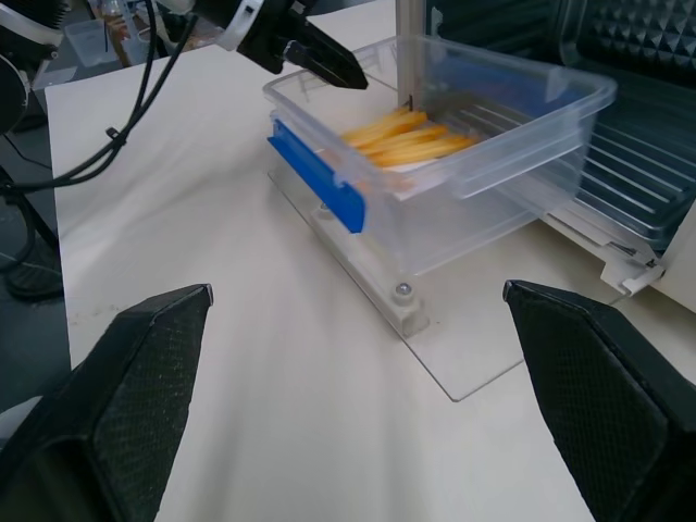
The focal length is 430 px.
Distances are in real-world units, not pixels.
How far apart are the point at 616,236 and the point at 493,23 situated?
9.24 inches

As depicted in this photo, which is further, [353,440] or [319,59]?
[319,59]

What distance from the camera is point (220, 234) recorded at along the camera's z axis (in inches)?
13.97

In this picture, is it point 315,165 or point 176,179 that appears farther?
point 176,179

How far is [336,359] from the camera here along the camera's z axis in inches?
9.91

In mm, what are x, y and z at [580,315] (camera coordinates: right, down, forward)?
(41, 10, 74)

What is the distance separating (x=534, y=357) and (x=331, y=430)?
155 millimetres

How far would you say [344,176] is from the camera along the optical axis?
0.241m

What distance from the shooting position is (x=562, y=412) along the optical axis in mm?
78

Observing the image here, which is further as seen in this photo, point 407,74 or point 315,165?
point 407,74

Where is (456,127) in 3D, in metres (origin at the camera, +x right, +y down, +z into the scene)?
(0.093, -0.107, 0.347)

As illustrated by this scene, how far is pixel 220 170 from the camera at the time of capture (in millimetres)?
431

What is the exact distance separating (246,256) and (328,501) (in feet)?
0.618

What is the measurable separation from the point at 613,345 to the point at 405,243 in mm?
164

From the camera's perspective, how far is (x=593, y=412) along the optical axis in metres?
0.069

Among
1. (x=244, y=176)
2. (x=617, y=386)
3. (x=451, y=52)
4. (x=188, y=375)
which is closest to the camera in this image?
(x=617, y=386)

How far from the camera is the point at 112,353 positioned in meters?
0.066

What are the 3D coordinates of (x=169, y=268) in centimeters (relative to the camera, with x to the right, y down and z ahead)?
(-13.3, 0.6, 33.2)

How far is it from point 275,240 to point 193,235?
0.245ft

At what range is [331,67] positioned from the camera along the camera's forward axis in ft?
1.101

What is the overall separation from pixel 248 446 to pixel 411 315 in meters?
0.114

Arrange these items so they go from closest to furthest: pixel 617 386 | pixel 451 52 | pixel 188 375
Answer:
pixel 617 386 → pixel 188 375 → pixel 451 52

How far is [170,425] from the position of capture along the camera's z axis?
77 mm
